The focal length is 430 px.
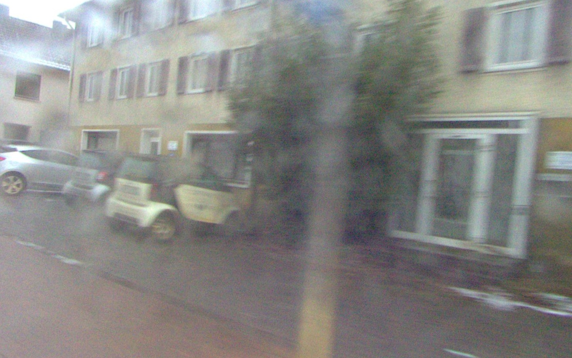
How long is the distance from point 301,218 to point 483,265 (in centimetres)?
324

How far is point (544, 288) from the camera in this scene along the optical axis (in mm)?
6786

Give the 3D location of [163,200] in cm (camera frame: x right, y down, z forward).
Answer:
(-220, 38, 766)

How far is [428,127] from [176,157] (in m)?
8.91

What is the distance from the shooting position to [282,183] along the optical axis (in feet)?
25.6

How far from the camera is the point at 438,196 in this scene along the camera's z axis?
841 cm

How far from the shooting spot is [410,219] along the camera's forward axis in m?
10.3

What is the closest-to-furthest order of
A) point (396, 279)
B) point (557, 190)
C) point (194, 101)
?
point (396, 279)
point (557, 190)
point (194, 101)

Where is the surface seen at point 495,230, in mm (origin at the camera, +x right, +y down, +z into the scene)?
(4679, 1106, 9457)

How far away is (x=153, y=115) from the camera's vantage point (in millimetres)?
15707

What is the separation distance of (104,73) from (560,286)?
58.5 ft

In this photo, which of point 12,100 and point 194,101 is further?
point 12,100

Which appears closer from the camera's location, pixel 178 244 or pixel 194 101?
pixel 178 244

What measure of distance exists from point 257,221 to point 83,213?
4.41 metres

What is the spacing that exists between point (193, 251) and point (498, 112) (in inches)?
245

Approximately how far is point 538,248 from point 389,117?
3.54 meters

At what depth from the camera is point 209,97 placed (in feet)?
44.9

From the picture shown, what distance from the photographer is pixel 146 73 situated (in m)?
16.2

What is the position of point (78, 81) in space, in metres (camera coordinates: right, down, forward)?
(-9.64, -4.31, 19.97)

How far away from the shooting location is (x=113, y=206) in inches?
322

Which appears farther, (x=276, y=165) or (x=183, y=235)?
(x=183, y=235)

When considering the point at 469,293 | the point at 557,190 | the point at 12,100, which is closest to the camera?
the point at 469,293

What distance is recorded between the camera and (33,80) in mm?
23960
